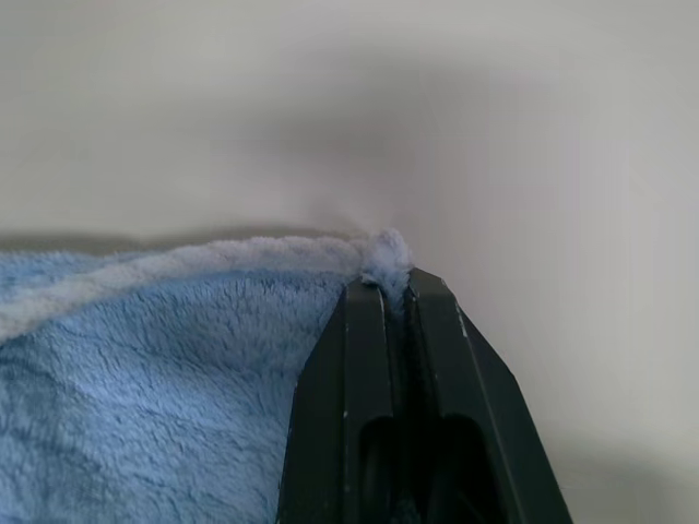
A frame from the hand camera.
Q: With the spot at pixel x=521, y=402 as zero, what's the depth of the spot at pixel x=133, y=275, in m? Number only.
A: 0.028
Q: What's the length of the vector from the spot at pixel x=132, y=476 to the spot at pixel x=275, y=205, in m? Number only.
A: 0.063
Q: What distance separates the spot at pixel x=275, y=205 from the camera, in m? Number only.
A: 0.097
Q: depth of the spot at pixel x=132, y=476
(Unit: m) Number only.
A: 0.085
